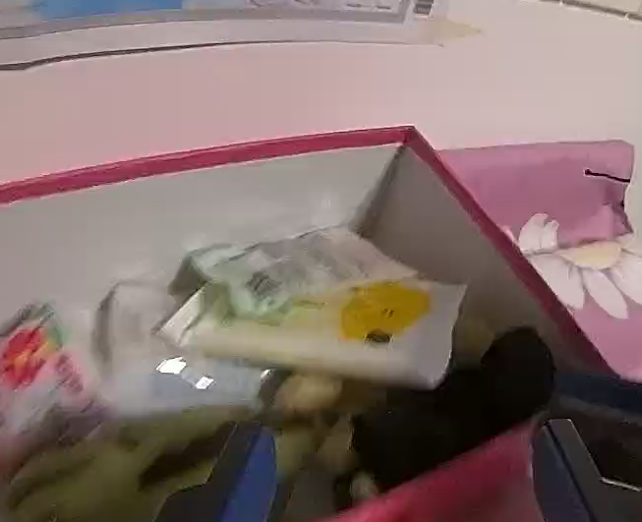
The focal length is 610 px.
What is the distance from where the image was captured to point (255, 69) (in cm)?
31.9

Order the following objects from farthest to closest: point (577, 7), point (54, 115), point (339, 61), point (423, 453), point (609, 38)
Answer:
point (609, 38) → point (577, 7) → point (339, 61) → point (54, 115) → point (423, 453)

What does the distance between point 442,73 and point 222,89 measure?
0.490ft

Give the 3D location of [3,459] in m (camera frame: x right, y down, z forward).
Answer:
(-0.131, 0.078, 0.212)

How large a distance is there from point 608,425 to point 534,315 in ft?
0.414

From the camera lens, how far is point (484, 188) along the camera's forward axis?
0.445m

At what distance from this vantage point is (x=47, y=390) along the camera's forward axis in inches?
8.77

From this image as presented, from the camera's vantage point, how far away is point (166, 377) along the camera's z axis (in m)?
0.255

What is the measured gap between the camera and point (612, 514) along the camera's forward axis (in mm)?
77

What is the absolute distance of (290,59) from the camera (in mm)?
324

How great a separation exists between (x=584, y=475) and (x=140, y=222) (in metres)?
0.240

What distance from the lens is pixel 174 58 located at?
292mm

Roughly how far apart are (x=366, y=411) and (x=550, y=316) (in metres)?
0.093

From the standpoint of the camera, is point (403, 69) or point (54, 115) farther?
point (403, 69)

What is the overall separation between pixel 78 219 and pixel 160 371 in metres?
0.078

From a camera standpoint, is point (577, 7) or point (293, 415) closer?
point (293, 415)

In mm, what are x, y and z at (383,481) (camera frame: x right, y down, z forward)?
(23, 87, 228)

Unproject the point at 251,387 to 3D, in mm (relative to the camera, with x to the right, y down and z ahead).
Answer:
(-31, 54, 257)

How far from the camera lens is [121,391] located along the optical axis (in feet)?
0.814

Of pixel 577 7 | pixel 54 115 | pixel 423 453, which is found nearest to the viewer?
pixel 423 453

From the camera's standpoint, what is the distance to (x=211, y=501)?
0.091m

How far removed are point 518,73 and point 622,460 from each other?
0.339m

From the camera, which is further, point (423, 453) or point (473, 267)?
point (473, 267)
